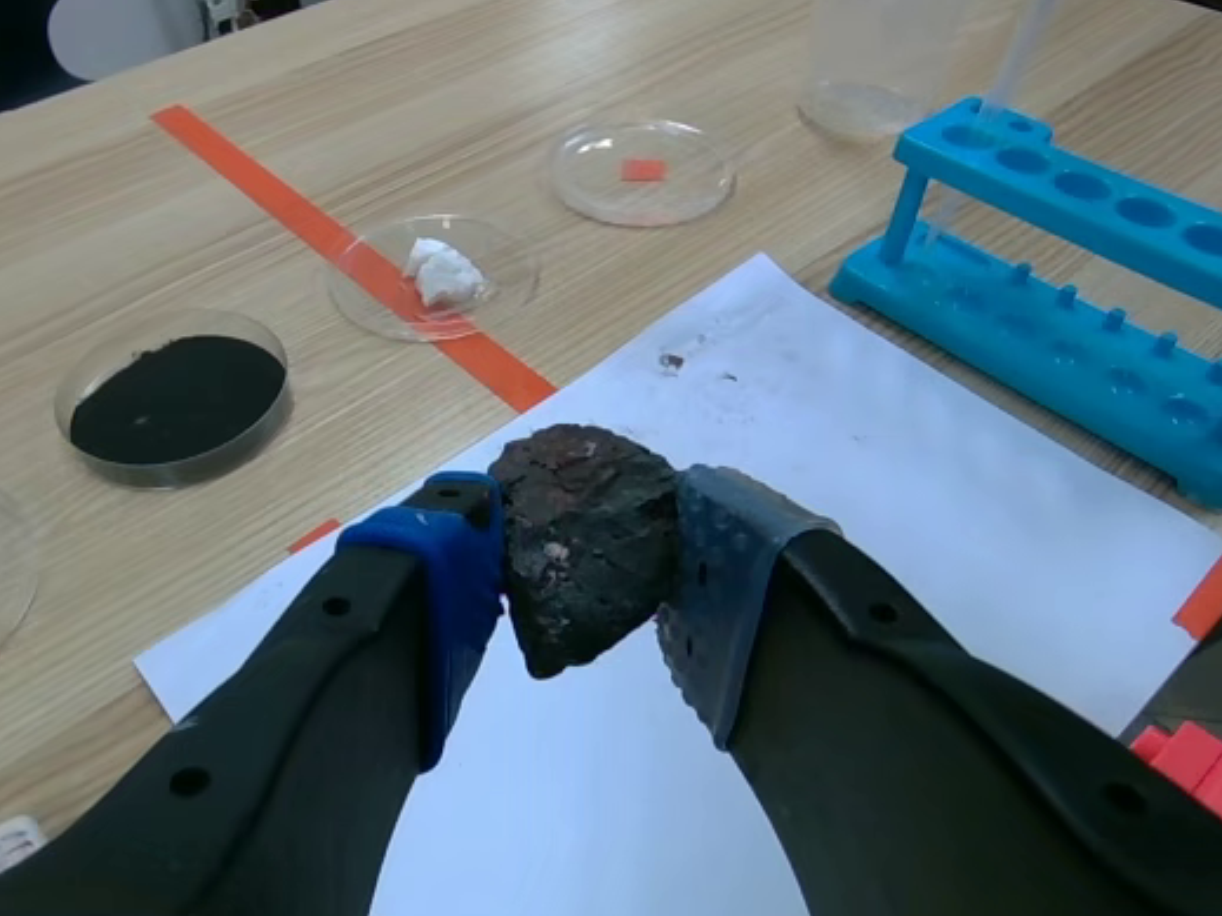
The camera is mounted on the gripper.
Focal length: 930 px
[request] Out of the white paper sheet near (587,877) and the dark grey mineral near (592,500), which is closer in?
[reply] I'd say the dark grey mineral.
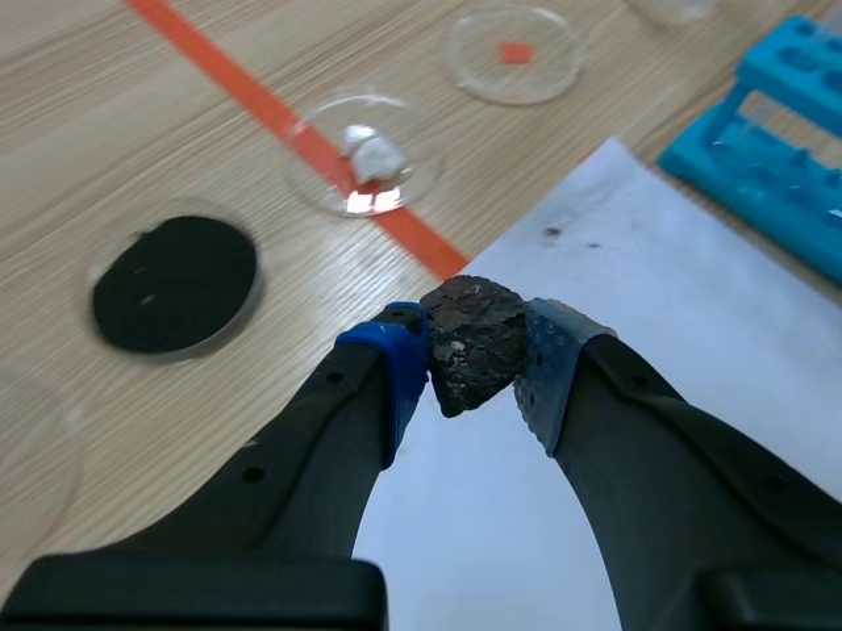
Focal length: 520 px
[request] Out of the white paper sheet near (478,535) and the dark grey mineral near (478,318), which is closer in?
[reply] I'd say the dark grey mineral.
